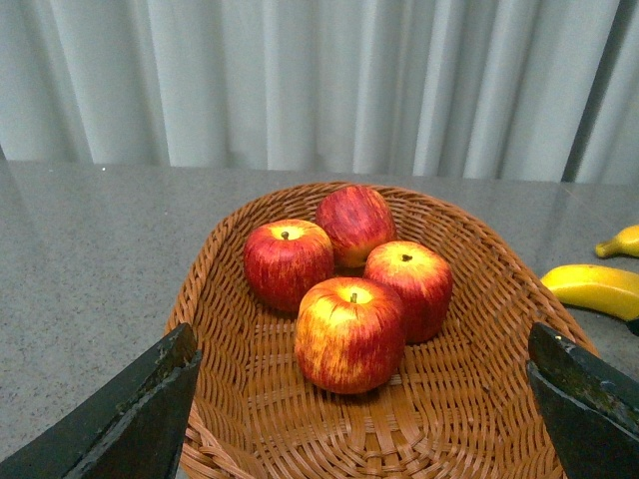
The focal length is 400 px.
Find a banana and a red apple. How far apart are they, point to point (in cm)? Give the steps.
Banana: pixel (624, 243), depth ≈ 43.0 cm
Red apple: pixel (287, 251), depth ≈ 29.2 cm
Offset across the image ≈ 35.6 cm
Depth offset = 43.0 − 29.2 = 13.8 cm
Straight-line distance = √(offset across the image² + depth offset²) = √(35.6² + 13.8²) = 38.2 cm
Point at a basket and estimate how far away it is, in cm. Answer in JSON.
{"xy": [455, 414], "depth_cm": 24.3}
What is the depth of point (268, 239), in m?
0.30
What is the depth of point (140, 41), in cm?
61.0
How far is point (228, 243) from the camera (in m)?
0.33
